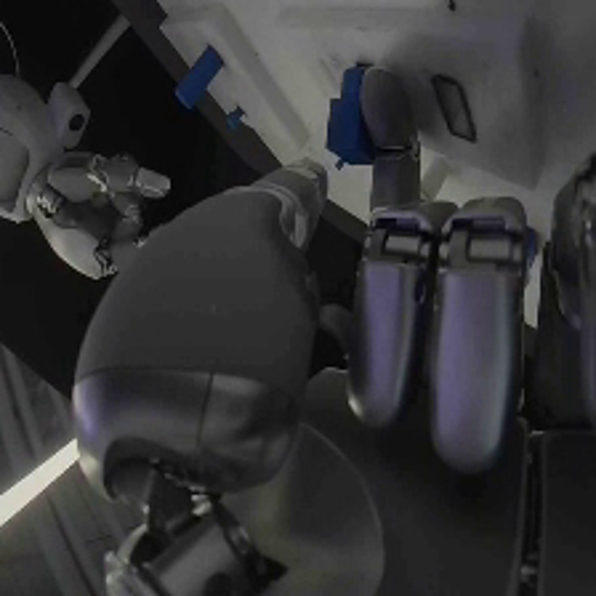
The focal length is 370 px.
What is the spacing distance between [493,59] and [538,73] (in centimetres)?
1.5

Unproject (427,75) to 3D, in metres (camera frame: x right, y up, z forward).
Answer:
(0.039, 0.052, 0.095)

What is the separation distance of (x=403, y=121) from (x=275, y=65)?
0.389 feet

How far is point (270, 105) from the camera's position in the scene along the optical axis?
226 mm

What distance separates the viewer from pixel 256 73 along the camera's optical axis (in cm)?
21.1

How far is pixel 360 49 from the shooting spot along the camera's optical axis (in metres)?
0.110

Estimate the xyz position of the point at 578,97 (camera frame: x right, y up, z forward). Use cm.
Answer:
(7.1, 3.6, 6.8)

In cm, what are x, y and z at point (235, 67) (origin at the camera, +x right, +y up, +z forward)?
(-4.3, 11.6, 21.3)

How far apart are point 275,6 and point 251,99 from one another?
100mm

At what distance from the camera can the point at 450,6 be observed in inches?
3.00

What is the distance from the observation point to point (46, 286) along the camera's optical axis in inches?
45.67

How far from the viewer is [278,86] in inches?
8.69

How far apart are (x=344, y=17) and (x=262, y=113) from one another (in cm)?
15.2

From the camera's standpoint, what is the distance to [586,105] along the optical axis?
67mm

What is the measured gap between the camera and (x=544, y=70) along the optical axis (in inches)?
2.76

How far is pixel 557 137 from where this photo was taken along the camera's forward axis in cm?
8.4
